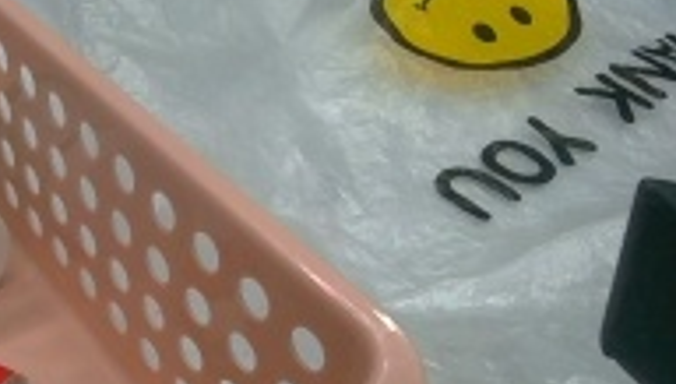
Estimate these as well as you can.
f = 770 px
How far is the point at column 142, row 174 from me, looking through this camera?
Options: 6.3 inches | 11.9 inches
6.3 inches
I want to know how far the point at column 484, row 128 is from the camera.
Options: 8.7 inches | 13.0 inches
13.0 inches
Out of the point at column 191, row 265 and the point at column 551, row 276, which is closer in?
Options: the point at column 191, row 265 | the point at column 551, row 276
the point at column 191, row 265
